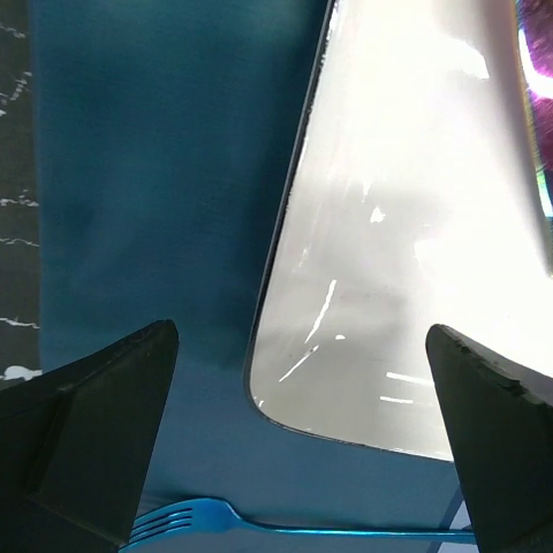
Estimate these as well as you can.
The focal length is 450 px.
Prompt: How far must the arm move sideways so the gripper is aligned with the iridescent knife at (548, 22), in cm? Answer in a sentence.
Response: It's 6.6 centimeters right.

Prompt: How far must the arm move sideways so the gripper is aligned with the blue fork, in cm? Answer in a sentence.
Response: It's 4.8 centimeters left.

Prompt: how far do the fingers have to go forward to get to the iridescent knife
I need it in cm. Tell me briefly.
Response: 4.9 centimeters along the approach axis.

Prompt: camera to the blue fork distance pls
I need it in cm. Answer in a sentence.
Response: That's 21.9 centimeters.

